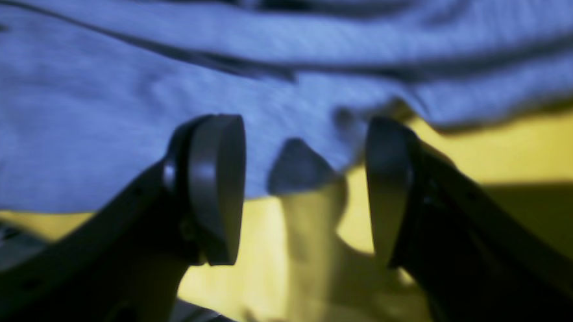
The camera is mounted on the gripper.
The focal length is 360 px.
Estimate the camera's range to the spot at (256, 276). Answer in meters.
That's 0.160 meters.
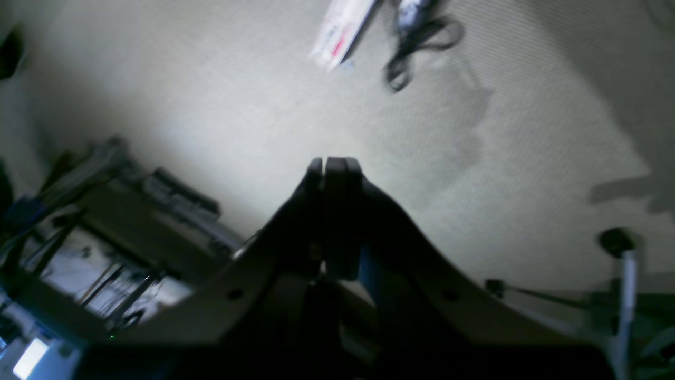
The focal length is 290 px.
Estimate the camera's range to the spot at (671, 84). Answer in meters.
That's 0.411 meters.
